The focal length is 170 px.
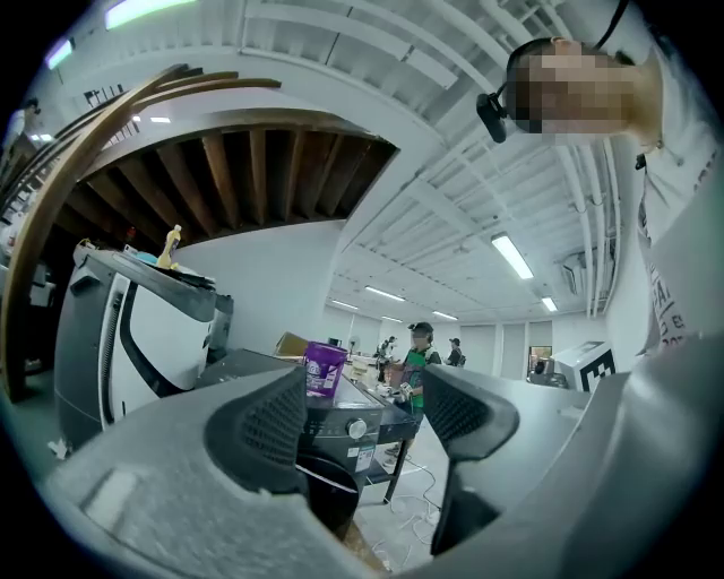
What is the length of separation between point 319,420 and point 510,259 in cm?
236.2

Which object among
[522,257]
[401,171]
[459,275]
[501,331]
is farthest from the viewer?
[501,331]

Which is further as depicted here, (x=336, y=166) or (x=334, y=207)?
(x=334, y=207)

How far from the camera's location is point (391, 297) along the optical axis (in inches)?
181.54

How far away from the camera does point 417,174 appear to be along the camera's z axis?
1225 millimetres

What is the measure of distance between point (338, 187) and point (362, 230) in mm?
693

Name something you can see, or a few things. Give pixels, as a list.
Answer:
- machine (341, 451)

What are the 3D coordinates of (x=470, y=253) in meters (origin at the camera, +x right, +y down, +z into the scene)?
(1.629, -0.493, 2.357)

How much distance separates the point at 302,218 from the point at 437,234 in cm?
180.1

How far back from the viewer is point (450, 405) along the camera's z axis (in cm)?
5.9

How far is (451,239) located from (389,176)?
1.371m

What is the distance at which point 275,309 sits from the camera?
173.2 cm

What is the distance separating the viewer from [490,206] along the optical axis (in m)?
1.515

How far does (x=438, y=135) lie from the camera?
0.862m

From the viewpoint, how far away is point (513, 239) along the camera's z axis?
5.632 ft

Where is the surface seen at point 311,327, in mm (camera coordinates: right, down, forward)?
(-611, 487, 1919)

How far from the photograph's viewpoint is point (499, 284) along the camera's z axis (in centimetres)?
286.7

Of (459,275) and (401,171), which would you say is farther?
(459,275)
